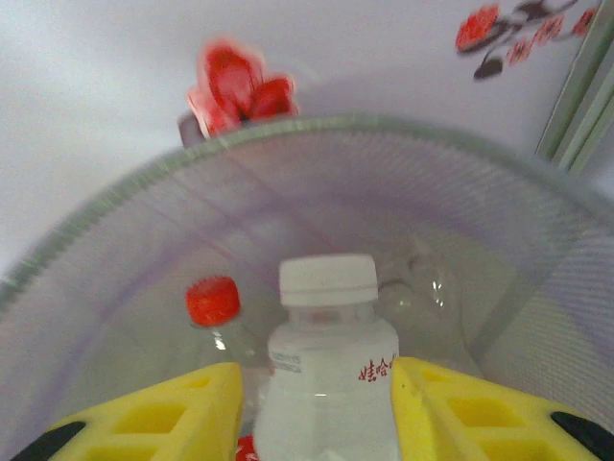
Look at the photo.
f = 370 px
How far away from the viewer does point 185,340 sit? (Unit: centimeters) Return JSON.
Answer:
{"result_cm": 23.4}
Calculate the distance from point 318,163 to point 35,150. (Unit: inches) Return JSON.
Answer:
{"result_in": 7.5}
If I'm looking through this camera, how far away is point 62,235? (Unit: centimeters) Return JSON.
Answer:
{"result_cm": 16.0}
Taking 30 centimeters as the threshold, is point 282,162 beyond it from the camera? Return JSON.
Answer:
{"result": false}
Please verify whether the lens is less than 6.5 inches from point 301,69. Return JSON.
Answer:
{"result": false}
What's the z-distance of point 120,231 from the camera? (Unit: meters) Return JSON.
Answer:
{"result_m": 0.177}
